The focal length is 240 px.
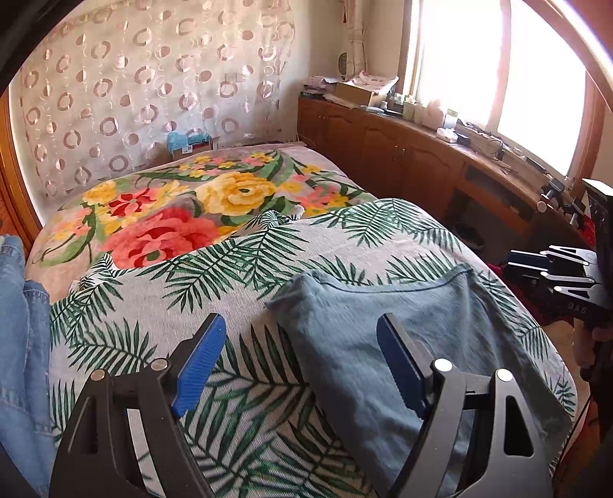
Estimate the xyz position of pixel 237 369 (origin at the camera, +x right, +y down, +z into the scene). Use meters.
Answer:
(-0.046, 0.081, 0.154)

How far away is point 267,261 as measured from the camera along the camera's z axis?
234 millimetres

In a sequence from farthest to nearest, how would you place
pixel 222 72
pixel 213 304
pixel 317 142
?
pixel 317 142, pixel 222 72, pixel 213 304

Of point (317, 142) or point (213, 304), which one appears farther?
point (317, 142)

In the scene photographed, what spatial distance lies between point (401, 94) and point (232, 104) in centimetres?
129.5

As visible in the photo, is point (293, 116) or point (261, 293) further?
point (293, 116)

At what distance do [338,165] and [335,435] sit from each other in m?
1.773

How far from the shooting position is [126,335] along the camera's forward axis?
156 millimetres

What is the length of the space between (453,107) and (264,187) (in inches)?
58.84

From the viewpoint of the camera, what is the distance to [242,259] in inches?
9.14

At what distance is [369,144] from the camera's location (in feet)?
4.539

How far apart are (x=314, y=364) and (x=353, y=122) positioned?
165.3cm

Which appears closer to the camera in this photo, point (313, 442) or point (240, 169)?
point (313, 442)

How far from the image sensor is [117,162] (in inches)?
49.00

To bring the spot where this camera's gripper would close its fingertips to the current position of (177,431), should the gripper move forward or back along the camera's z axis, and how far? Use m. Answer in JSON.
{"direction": "back", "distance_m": 0.087}

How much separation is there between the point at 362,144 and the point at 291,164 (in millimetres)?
681

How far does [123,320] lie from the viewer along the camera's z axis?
0.166m

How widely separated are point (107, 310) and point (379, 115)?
157.3 cm

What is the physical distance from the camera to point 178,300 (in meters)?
0.190

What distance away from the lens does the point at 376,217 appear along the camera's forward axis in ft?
1.003

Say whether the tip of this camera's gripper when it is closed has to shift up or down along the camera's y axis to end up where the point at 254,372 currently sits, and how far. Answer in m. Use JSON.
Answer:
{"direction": "down", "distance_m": 0.048}

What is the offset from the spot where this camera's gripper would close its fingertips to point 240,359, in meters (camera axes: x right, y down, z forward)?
(-0.044, 0.040, 0.029)

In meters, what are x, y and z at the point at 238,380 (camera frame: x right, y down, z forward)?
(-0.044, 0.087, 0.148)

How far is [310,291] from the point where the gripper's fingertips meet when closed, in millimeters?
45

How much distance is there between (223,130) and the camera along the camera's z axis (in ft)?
5.224

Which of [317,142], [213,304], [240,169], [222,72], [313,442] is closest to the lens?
[313,442]

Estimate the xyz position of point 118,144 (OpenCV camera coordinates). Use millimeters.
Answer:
(-1300, -805, 1173)
